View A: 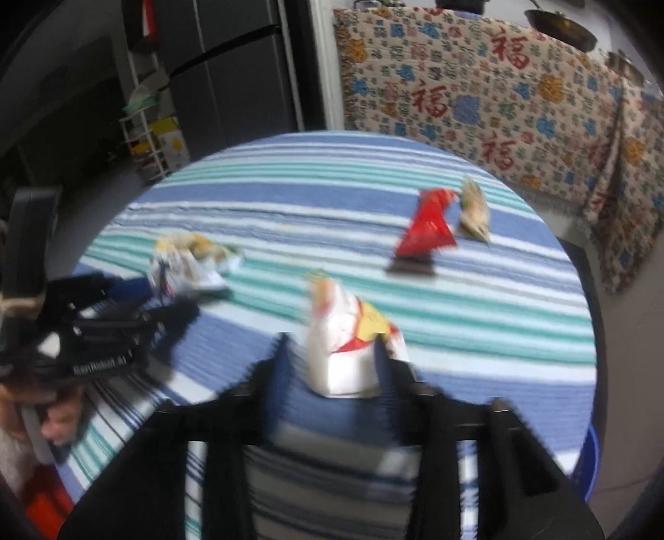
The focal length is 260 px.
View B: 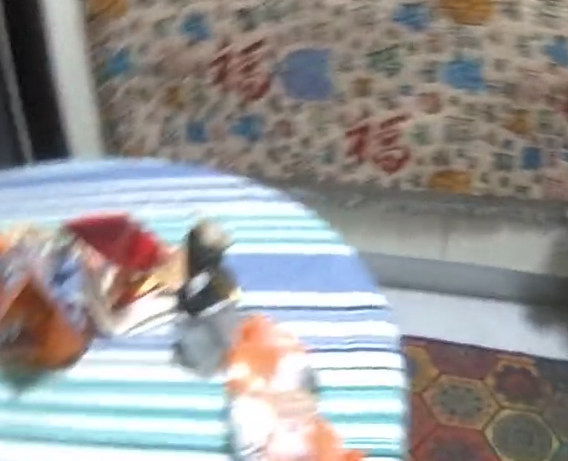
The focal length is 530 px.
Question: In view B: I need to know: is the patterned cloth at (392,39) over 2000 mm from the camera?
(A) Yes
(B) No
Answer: B

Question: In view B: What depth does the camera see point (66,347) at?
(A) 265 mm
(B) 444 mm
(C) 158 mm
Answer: A

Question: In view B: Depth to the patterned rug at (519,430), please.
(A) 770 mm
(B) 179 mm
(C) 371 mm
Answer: A

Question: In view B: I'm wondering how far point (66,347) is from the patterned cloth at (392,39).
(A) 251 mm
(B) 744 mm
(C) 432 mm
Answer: B

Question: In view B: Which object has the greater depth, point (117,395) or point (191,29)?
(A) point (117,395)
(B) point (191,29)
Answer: B

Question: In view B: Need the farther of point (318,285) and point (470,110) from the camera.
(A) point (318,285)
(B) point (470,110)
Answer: B

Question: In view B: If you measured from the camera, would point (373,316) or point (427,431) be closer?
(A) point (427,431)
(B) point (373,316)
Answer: B

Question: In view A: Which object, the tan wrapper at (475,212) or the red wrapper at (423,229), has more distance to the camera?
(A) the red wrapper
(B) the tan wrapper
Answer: B

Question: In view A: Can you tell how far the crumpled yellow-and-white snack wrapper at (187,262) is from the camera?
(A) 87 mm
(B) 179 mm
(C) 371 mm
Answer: B

